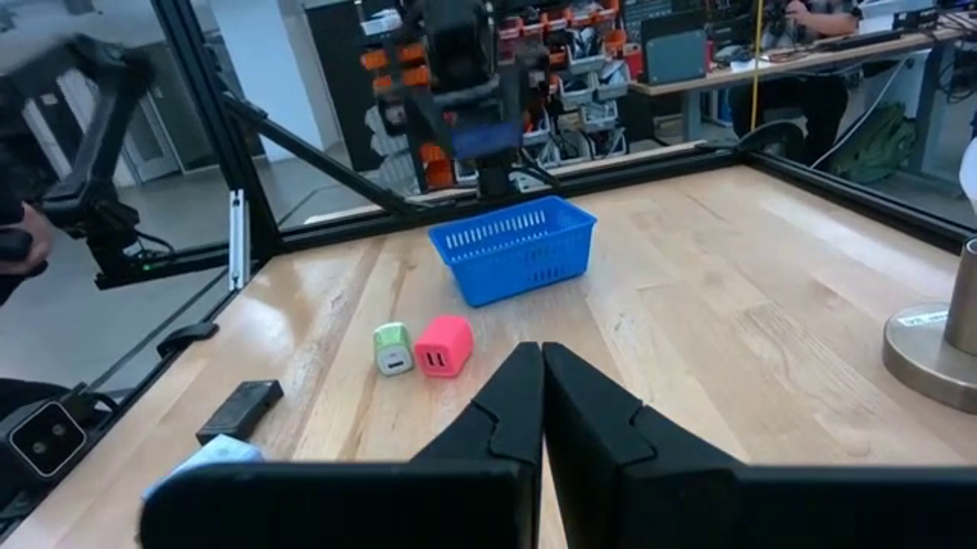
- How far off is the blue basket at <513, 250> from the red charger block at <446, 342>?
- 13 centimeters
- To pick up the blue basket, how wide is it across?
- 14 centimeters
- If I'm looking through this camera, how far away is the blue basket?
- 46 centimeters
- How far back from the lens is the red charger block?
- 38 centimeters
